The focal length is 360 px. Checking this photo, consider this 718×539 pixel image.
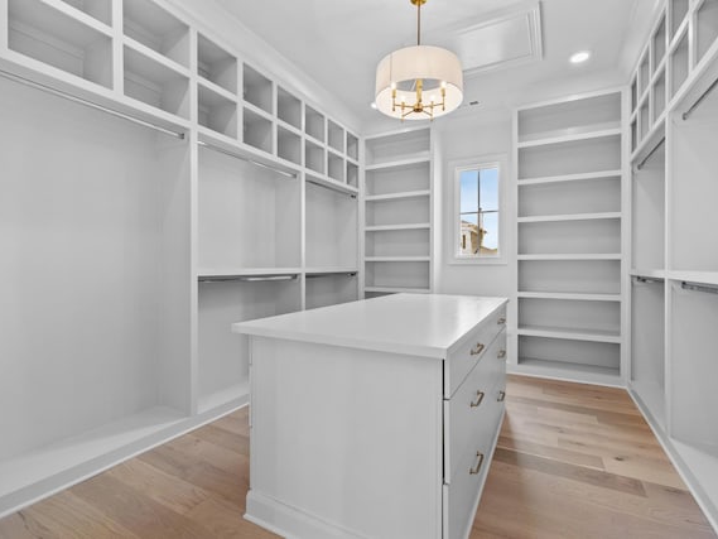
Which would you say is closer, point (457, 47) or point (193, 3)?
point (193, 3)

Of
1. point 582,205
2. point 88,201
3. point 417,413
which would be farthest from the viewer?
point 582,205

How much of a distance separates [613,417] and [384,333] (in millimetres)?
2162

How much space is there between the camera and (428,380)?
1101 mm

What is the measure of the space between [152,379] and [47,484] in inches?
33.3

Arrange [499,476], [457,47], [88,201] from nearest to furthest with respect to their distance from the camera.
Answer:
[499,476] < [88,201] < [457,47]

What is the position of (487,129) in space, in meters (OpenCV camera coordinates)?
(1.38, -1.49, 3.79)

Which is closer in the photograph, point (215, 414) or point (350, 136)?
point (215, 414)

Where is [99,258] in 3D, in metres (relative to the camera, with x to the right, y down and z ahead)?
(-1.53, -0.07, 2.21)

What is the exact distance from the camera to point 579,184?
3363 millimetres

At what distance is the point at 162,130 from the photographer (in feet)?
7.19

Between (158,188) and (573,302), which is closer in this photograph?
(158,188)

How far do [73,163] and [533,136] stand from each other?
12.3 feet

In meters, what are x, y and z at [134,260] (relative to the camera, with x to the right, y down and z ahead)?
(-1.43, -0.06, 2.38)

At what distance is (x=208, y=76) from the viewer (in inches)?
110

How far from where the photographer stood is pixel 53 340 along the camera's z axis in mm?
2023

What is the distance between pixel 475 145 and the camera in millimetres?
3869

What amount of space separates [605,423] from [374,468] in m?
1.94

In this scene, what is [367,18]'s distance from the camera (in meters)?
2.48

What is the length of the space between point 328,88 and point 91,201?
230 cm

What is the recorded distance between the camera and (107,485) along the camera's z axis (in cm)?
174

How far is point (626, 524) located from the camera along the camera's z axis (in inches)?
54.1

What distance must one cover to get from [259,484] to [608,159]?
378cm
